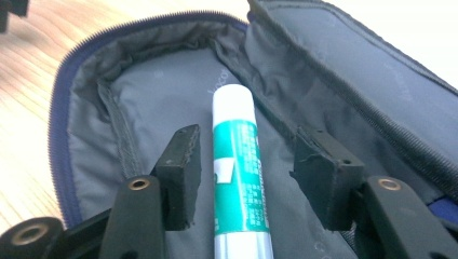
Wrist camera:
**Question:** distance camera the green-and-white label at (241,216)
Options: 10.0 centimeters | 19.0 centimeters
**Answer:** 10.0 centimeters

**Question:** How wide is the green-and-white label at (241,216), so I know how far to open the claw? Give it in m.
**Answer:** 0.022 meters

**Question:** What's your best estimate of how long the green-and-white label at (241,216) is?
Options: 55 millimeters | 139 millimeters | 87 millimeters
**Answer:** 55 millimeters

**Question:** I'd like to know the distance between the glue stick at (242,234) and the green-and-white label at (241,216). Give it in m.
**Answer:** 0.007 meters

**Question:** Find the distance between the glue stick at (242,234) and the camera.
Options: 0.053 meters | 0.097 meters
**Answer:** 0.097 meters

